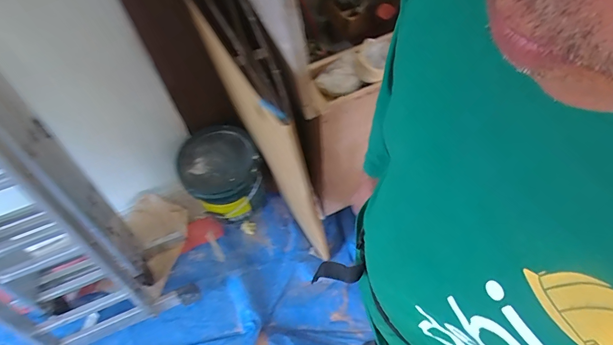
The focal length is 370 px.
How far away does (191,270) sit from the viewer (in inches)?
57.27

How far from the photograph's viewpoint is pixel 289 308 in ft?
4.48

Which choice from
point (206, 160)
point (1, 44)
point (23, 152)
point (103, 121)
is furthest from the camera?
point (206, 160)

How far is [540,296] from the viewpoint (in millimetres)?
221

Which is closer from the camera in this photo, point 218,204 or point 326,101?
point 326,101

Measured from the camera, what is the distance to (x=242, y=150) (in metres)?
1.38

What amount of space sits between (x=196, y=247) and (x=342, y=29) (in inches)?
43.60

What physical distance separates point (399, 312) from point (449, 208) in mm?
173

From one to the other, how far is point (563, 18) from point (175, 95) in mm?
1261

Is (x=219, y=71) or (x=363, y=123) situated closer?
(x=363, y=123)

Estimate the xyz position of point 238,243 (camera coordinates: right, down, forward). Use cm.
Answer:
(-27.5, 28.7, 150.6)

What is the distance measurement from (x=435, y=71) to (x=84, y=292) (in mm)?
1528

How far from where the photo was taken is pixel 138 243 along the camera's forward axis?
1423mm

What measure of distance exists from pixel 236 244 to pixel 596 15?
150.5 cm

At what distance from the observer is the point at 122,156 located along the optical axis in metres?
1.40

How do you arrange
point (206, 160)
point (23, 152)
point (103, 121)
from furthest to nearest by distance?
point (206, 160)
point (103, 121)
point (23, 152)

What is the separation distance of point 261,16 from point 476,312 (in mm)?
756

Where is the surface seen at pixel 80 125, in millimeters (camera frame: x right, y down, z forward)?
(-706, -147, 1159)

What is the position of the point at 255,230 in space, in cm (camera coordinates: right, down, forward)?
(-21.1, 23.7, 153.1)

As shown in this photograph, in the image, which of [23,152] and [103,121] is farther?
[103,121]

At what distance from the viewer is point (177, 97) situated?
4.035ft

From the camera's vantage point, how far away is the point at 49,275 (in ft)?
4.21

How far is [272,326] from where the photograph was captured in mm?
1331
